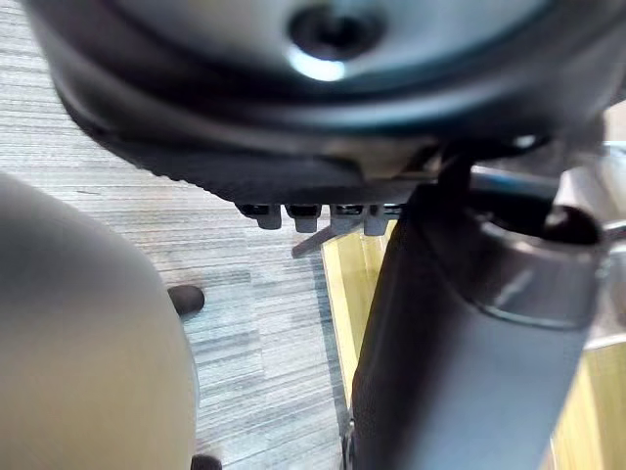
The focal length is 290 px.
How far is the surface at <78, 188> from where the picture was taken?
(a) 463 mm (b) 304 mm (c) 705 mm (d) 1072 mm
(a)
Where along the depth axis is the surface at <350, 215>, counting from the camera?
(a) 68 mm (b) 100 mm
(b)
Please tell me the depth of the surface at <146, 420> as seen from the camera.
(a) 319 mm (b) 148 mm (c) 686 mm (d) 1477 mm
(b)
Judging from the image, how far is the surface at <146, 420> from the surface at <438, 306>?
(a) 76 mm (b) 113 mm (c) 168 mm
(c)
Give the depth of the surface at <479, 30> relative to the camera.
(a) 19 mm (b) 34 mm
(b)
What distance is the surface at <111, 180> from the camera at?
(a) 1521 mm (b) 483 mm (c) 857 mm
(b)
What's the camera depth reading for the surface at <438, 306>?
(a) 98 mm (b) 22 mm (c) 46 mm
(c)
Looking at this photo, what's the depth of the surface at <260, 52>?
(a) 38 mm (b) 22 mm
(a)
